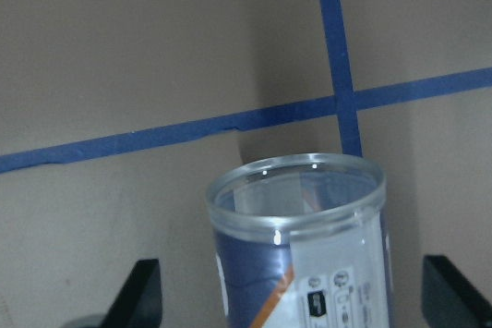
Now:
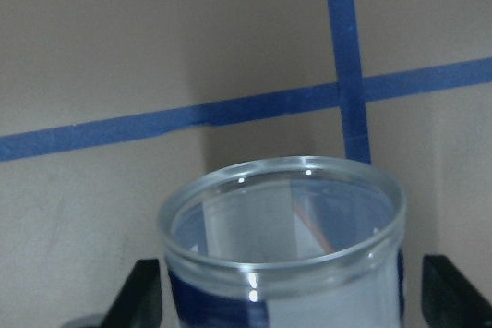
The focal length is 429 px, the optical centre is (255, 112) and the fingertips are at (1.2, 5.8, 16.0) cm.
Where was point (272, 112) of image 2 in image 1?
[285, 119]
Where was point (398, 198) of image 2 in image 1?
[380, 176]
